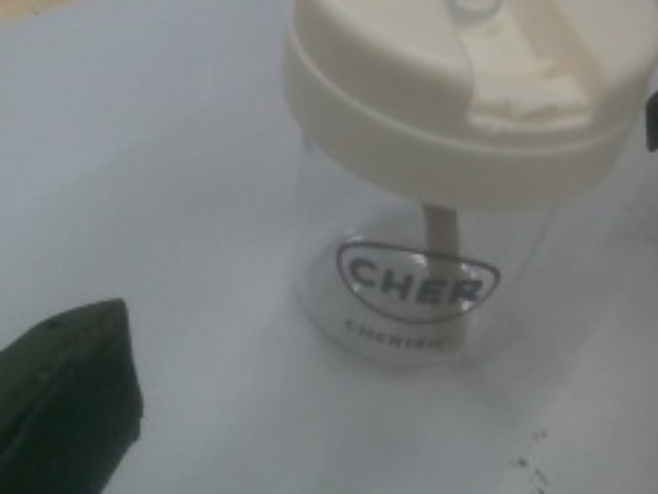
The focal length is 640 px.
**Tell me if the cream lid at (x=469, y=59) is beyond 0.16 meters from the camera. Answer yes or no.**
no

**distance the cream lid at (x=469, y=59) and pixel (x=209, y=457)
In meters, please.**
0.126 meters

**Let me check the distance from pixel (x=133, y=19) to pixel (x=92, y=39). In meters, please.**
0.026 meters

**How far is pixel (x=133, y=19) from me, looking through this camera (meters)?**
0.321 meters

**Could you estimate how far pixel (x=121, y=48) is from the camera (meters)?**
0.302 meters

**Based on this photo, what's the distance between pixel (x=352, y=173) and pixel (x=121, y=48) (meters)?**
0.204 meters

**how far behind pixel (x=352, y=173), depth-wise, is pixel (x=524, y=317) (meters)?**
0.080 meters

